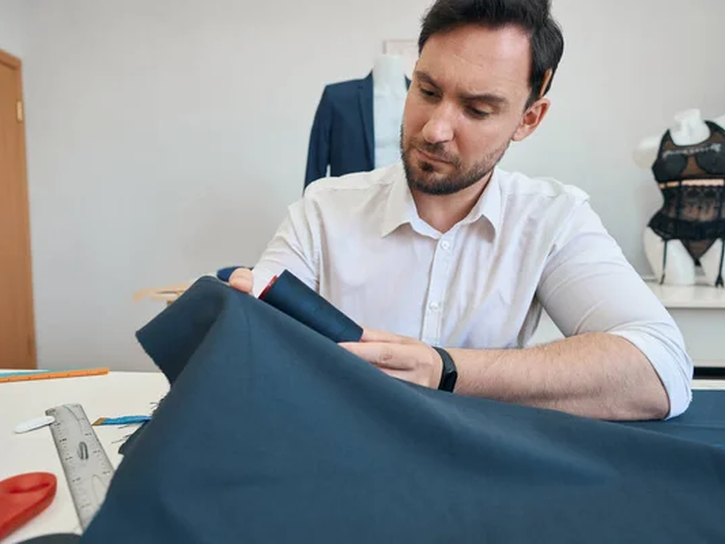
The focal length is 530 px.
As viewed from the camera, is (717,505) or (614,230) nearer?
(717,505)

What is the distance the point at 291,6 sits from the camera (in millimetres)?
2540

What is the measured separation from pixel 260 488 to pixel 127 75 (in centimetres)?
274

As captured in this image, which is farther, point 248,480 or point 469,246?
point 469,246

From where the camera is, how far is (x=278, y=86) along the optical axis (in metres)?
2.60

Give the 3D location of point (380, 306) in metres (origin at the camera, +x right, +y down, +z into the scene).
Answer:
(0.04, 0.07, 1.09)

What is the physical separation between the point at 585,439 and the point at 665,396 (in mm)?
298

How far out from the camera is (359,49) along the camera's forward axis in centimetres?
254

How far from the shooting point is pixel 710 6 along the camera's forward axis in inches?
94.1

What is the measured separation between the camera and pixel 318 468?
1.62 ft

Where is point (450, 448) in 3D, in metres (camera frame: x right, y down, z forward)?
(0.09, 0.18, 0.54)

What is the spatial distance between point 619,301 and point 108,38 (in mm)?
2733

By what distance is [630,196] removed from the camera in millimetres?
2491

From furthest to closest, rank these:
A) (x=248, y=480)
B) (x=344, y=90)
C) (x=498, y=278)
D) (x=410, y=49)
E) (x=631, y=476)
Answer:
(x=410, y=49) > (x=344, y=90) > (x=498, y=278) > (x=631, y=476) > (x=248, y=480)

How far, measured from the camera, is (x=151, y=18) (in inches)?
103

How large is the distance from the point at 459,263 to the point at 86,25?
2551mm

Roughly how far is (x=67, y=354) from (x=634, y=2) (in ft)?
10.9

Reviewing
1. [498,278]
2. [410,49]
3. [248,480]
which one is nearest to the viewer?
[248,480]

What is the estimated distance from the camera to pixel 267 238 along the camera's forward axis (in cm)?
272

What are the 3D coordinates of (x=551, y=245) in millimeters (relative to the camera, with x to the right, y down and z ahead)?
(360, -50, 1030)

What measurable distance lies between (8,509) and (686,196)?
2.19m

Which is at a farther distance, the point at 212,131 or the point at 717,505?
the point at 212,131

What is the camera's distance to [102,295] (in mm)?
2841
